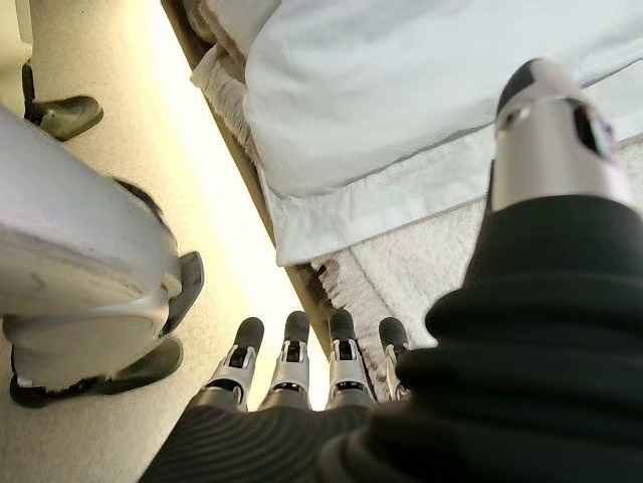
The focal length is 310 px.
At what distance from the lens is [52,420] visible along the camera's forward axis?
0.321m

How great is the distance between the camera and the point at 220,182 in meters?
0.450

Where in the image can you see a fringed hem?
[347, 283]

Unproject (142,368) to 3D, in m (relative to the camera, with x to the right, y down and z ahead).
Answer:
(-0.199, 0.134, 0.341)

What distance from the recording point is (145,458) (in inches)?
12.53

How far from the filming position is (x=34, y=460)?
30.7 centimetres

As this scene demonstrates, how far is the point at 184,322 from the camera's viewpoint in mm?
377

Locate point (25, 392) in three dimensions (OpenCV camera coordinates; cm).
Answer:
(-31.8, 15.6, 32.5)

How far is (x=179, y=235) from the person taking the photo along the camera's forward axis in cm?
41.4

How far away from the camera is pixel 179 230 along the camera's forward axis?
417mm

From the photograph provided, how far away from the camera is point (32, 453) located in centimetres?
30.8
